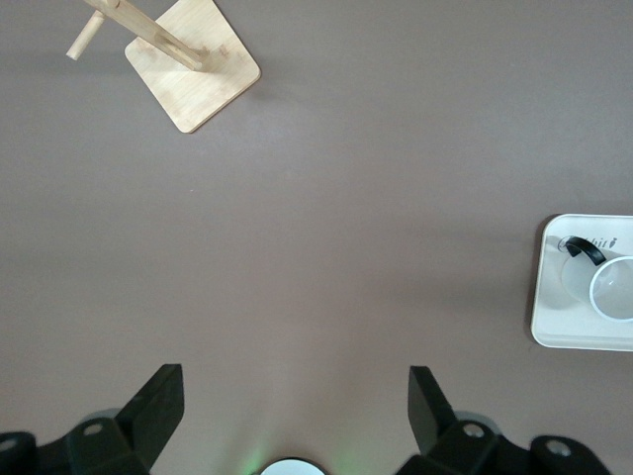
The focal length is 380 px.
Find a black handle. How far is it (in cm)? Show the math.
Location: (577, 244)
Edge pixels: (566, 243), (604, 257)
Apparent span = √((604 − 566)² + (257 − 243)²) = 40 px
Physical span ≈ 5.7 cm
Depth = focal length × physical span ÷ apparent span = 380 × 5.7 ÷ 40 = 54.1 cm
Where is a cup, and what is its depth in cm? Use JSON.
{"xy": [607, 296], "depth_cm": 61.1}
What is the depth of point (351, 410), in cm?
69.0
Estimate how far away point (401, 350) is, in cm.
66.2
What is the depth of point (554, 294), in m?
0.619
